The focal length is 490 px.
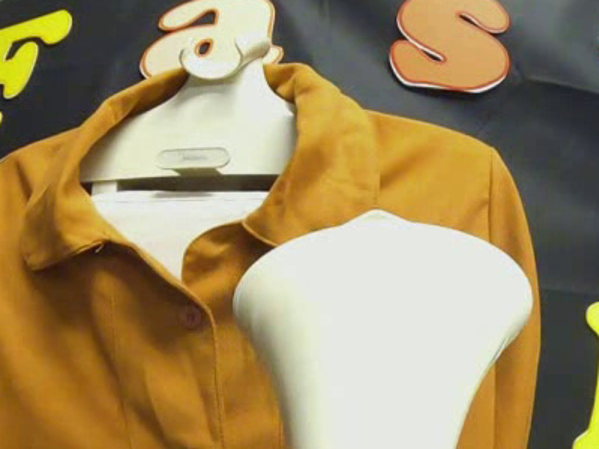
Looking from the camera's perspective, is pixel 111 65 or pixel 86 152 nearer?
pixel 86 152

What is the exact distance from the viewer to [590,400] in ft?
2.160

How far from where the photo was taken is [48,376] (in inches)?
10.80

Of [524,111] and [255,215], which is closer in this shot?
[255,215]

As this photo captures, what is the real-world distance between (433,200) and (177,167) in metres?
0.160

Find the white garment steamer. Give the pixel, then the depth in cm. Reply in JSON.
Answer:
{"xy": [373, 400], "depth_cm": 10.7}

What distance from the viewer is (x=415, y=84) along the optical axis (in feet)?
2.517

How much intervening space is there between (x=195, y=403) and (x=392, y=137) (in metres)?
0.224

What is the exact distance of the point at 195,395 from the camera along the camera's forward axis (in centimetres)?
26.0

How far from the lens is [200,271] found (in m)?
0.275

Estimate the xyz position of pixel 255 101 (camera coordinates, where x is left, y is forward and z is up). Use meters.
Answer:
(0.032, 0.338, 0.101)

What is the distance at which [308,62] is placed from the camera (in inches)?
30.05

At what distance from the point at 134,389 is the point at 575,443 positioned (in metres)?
0.736

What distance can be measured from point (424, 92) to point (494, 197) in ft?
1.747

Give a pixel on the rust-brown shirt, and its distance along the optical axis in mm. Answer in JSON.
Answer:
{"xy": [99, 400], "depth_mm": 269}

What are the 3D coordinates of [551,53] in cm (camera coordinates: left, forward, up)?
(-42.9, 77.7, 39.7)

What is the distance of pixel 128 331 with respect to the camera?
0.276m

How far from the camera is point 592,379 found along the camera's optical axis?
66.6 cm

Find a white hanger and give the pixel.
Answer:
(191,135)

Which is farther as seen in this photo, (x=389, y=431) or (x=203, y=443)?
(x=203, y=443)
